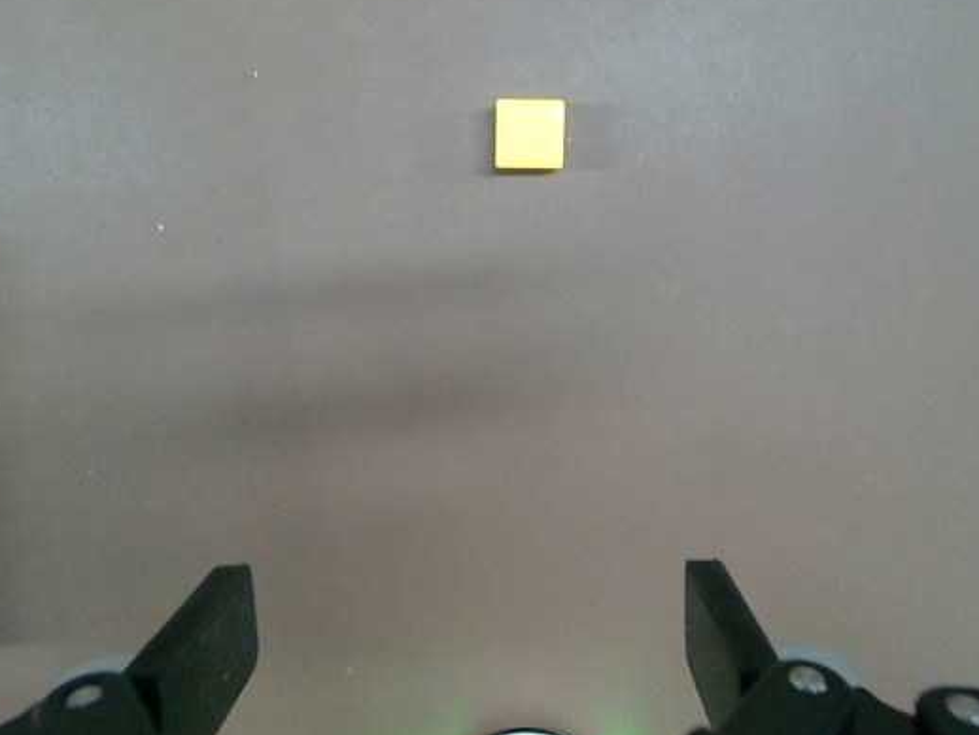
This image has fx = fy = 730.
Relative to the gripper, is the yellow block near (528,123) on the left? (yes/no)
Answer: No
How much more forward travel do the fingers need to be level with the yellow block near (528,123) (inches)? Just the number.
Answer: 16
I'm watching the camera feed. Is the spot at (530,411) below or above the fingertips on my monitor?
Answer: Above
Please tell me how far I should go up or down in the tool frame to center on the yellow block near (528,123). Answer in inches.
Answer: up by 6
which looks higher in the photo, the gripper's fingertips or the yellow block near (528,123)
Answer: The yellow block near (528,123)
